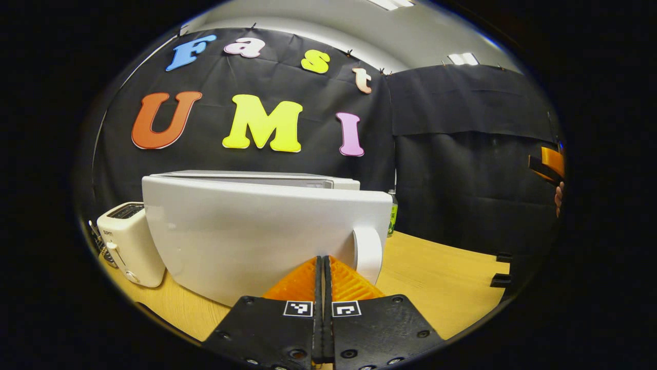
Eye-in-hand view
Q1. how far behind the point at (455, 205), depth-wise, is the point at (409, 87) in mm? A rough figure will do.
A1. approx. 148 mm

Q2. Find the depth of the white handle at (369, 255). (Unit: mm) A rough figure will do.
A2. approx. 125 mm

Q3. Find the distance between the point at (301, 206) and the camera. (Unit: mm) A rough figure will do.
A3. approx. 131 mm

Q4. Please report the distance between the lens and the point at (455, 167). (Unit: mm) A rough figure will do.
A4. approx. 768 mm

Q5. Compute the depth of the point at (416, 215) in camera coordinates. (Unit: mm) A rough figure will do.
A5. approx. 955 mm

Q6. How much distance separates the camera from the point at (352, 234) in mm? A rough figure will do.
A6. approx. 144 mm

Q7. The point at (429, 155) — depth in mm? A rough figure will do.
A7. approx. 889 mm

